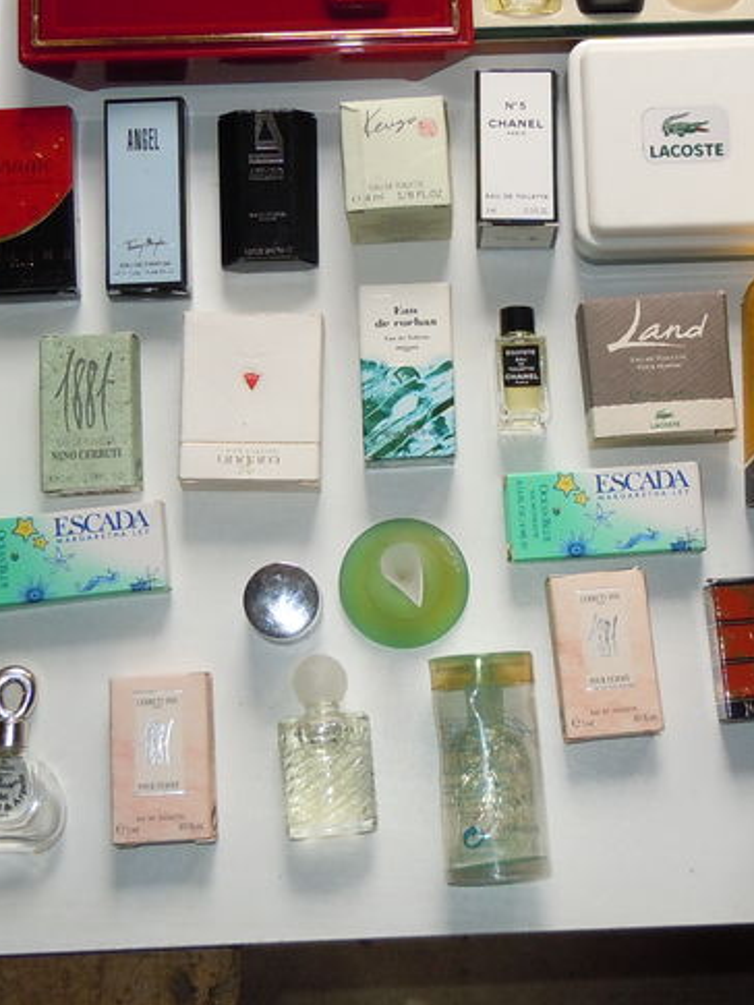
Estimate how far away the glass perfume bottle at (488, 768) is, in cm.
60.6
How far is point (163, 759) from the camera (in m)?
0.627
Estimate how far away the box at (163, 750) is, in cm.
63.4
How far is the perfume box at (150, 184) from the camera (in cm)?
72.0
